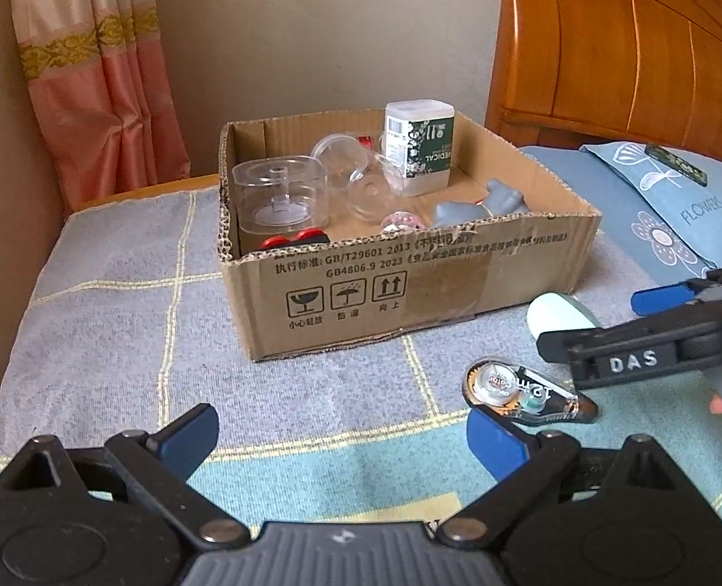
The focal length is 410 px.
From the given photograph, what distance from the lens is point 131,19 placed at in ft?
1.593

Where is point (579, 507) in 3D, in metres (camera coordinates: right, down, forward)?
(0.040, 0.038, 0.059)

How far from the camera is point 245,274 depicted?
19.9 centimetres

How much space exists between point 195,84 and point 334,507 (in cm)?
91.6

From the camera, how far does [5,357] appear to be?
43.0cm

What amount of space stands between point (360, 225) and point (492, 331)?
0.133m

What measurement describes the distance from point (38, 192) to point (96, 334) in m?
0.502

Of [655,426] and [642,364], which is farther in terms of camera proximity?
[655,426]

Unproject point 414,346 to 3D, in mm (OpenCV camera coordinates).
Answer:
(34, 34, 262)

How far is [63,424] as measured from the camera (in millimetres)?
191

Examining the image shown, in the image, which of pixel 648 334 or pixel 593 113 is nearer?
pixel 648 334

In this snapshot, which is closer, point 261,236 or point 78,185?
point 261,236

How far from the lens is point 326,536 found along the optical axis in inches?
2.09

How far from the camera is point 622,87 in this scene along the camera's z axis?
0.758 metres

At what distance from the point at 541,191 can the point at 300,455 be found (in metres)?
0.274

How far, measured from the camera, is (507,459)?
10.5 centimetres

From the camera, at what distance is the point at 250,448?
20.2cm

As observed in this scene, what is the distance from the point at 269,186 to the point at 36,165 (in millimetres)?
548

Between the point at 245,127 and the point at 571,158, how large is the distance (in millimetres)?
723

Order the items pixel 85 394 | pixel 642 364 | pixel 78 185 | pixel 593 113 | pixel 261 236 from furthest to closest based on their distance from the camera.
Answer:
pixel 593 113 → pixel 78 185 → pixel 261 236 → pixel 85 394 → pixel 642 364

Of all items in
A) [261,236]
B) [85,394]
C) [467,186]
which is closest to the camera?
[85,394]

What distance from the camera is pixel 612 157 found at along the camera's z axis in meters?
0.754

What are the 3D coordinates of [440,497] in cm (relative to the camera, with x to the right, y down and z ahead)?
(4.1, 10.2, 18.7)
